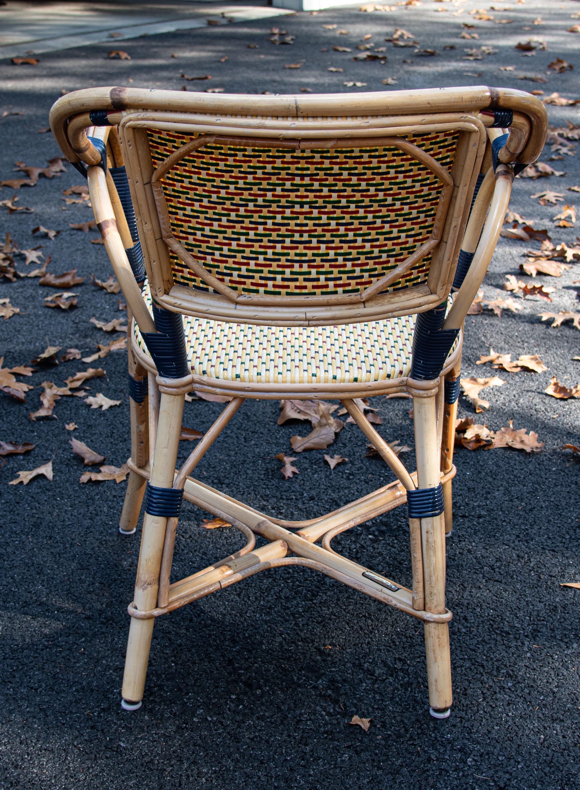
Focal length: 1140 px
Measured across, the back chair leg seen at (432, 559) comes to 0.03 metres.
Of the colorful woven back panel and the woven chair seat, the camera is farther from the woven chair seat.
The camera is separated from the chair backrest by 1.29 metres.
